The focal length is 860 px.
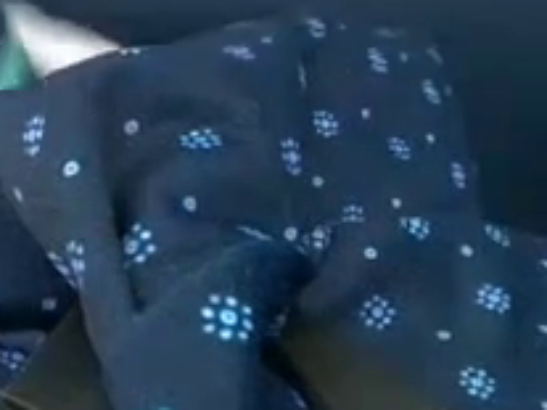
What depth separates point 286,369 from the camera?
0.285 ft

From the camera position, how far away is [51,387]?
0.077 meters

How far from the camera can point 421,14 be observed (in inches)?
9.34

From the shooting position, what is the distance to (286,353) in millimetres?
89

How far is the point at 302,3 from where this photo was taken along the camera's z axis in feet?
0.783

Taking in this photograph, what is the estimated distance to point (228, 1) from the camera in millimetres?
240

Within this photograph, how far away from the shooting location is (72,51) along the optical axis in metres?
0.254

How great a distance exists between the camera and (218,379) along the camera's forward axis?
0.240ft

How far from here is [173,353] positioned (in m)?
0.074
